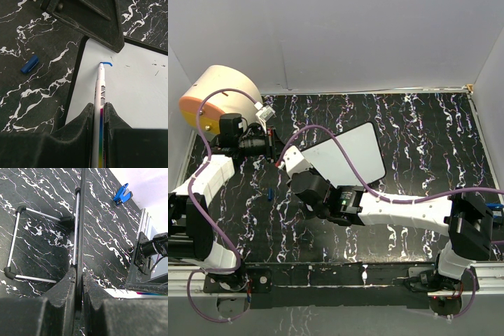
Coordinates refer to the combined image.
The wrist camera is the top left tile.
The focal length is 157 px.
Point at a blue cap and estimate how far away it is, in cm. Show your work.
Location: (29, 63)
Edges: (23, 72), (37, 57)
Apparent size = √((37 − 23)² + (72 − 57)²) = 21 px
Actual size ≈ 4.2 cm
Depth = focal length × actual size ÷ apparent size = 157 × 4.2 ÷ 21 = 31.4 cm
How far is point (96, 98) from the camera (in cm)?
14.4
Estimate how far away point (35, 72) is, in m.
0.313
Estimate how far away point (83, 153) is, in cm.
7.5
